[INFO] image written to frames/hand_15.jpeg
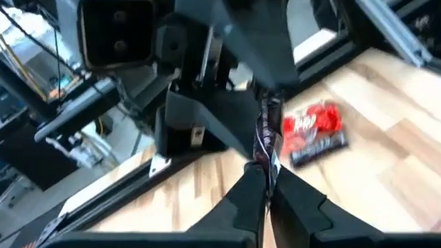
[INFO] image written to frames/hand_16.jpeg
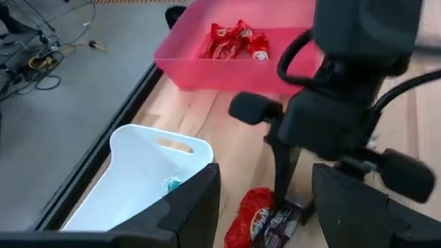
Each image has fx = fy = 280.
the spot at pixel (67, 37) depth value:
293.2 cm
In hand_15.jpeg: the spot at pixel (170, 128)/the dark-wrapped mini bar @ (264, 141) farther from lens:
the spot at pixel (170, 128)
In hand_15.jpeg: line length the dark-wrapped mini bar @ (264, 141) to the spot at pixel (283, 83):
2.4 cm
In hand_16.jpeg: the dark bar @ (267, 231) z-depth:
26.8 cm
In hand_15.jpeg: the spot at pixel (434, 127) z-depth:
26.3 cm
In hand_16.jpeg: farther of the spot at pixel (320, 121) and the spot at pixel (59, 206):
the spot at pixel (59, 206)
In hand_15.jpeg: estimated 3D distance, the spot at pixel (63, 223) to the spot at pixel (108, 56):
55.4 cm
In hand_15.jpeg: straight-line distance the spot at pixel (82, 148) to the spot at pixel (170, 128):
372.5 cm
